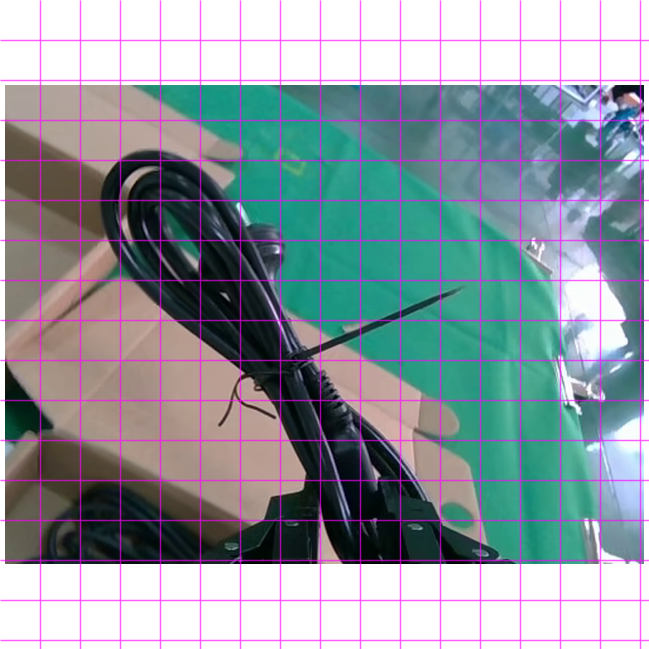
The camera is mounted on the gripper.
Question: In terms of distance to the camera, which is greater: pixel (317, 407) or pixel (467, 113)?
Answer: pixel (467, 113)

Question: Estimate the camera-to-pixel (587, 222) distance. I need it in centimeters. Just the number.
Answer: 373

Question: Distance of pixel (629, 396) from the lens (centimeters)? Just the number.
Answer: 252

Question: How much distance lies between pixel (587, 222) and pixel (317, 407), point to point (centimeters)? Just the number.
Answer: 419

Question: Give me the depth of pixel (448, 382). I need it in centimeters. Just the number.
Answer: 51

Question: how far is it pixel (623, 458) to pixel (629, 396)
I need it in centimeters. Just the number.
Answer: 48

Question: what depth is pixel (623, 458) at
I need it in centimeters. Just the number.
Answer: 217

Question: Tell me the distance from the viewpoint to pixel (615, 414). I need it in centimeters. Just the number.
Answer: 235

